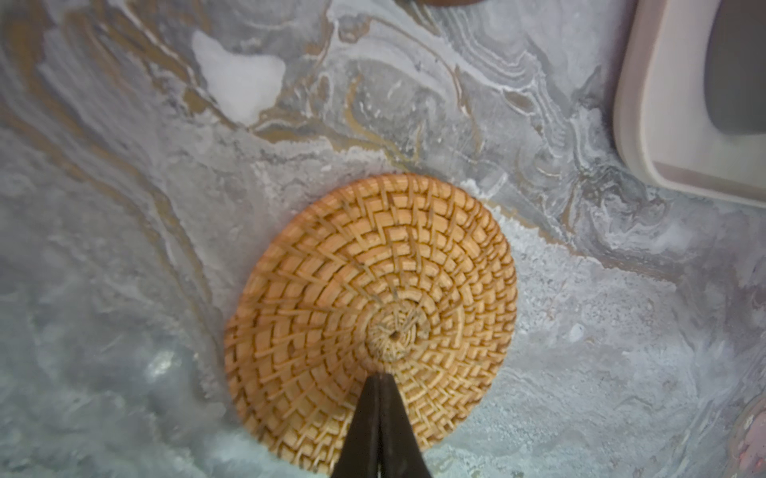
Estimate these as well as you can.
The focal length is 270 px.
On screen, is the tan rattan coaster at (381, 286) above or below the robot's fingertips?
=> above
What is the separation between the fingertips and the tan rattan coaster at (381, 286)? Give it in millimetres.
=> roughly 35 mm
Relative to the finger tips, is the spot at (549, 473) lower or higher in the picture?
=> lower
